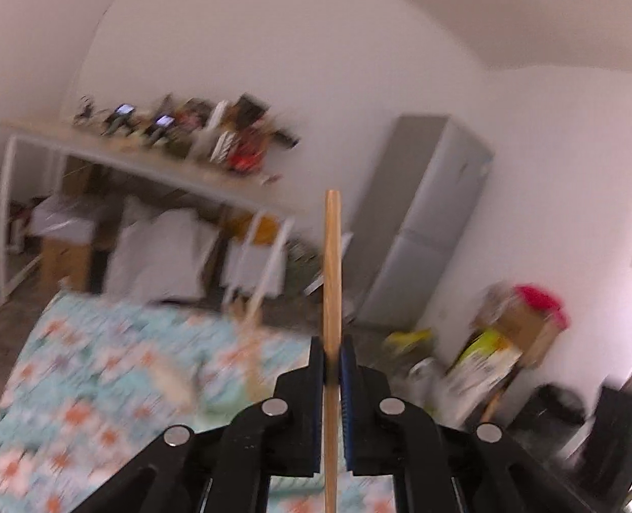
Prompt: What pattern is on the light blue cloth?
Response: Orange and white flowers

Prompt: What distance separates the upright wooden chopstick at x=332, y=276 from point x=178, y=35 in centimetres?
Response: Roughly 234 centimetres.

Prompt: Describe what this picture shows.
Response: A black gripper holds a thin wooden stick upright above a light blue cloth, in a room with a cluttered white-legged table, a grey fridge and assorted bags and boxes.

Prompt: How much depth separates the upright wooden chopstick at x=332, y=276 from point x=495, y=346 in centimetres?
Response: 129 centimetres farther.

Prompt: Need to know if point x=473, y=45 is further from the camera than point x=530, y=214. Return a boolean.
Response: True

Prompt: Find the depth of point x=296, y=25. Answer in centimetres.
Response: About 181 centimetres.

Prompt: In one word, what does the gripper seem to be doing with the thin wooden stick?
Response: Holding

